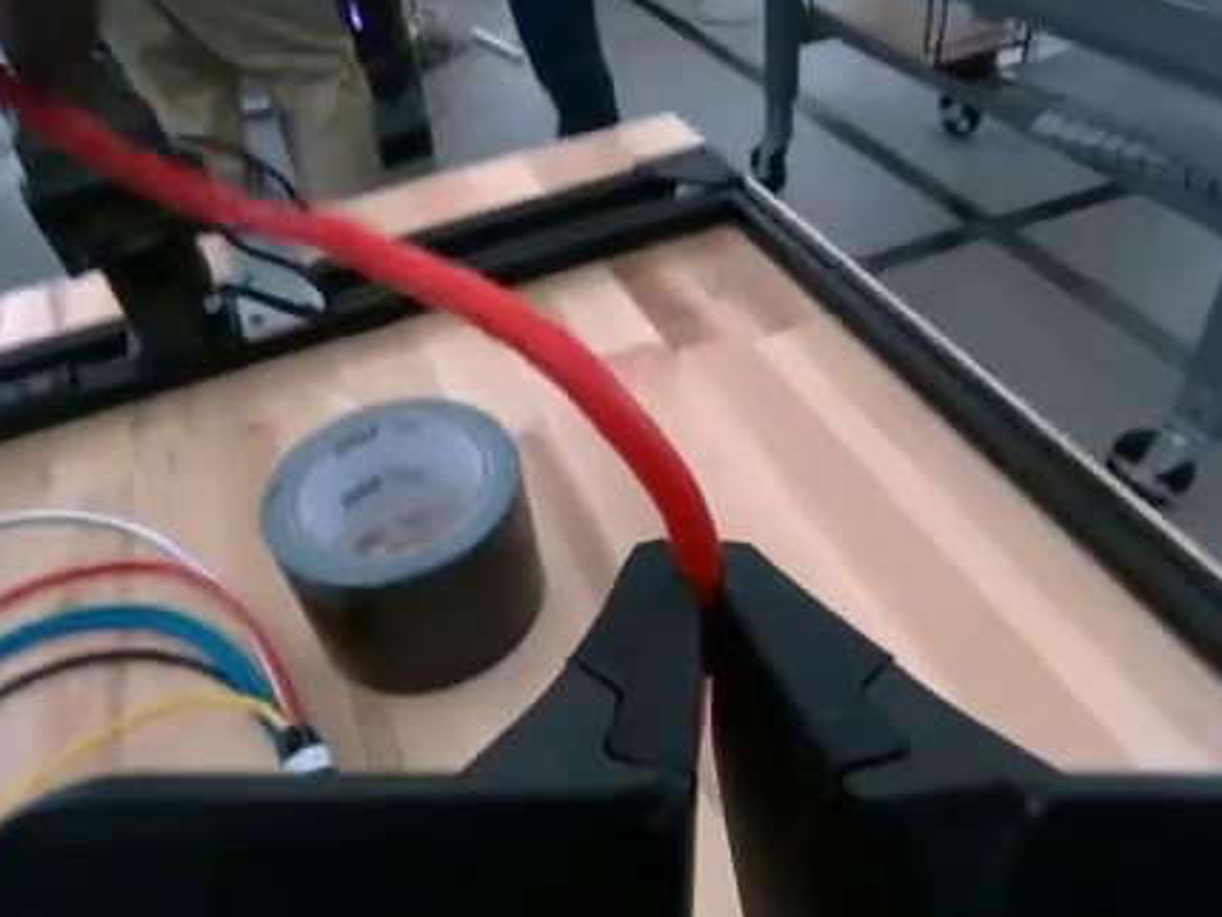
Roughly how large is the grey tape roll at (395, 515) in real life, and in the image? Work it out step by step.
Actual size ≈ 12.4 cm
Edge pixels: (352, 414), (479, 670)
Apparent size = √((479 - 352)² + (670 - 414)²) = 286 px
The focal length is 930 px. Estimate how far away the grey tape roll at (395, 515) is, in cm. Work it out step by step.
Distance = focal length · actual size / apparent size = 930 · 12.4 / 286 = 40.3 cm
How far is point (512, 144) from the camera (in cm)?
264.7
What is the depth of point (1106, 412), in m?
1.557
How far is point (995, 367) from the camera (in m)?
1.677
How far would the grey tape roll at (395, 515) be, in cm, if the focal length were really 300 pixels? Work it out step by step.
Distance = focal length · actual size / apparent size = 300 · 12.4 / 286 = 13.0 cm
